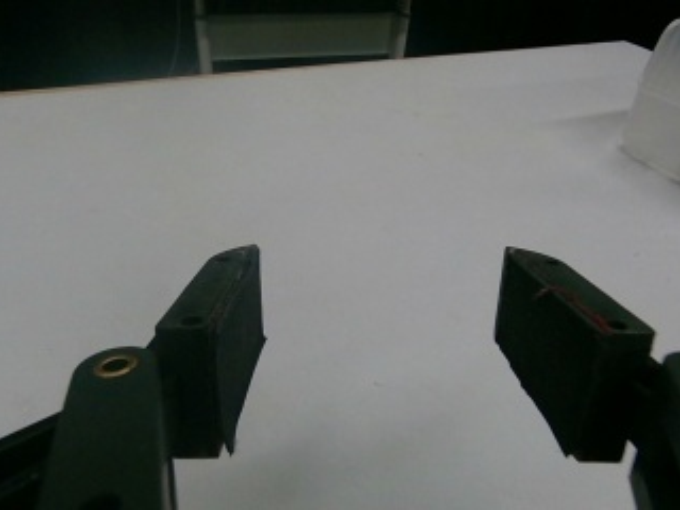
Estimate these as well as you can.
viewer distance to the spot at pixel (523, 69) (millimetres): 507
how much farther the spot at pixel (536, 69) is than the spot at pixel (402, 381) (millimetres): 316
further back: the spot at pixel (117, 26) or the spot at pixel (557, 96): spot at pixel (117, 26)
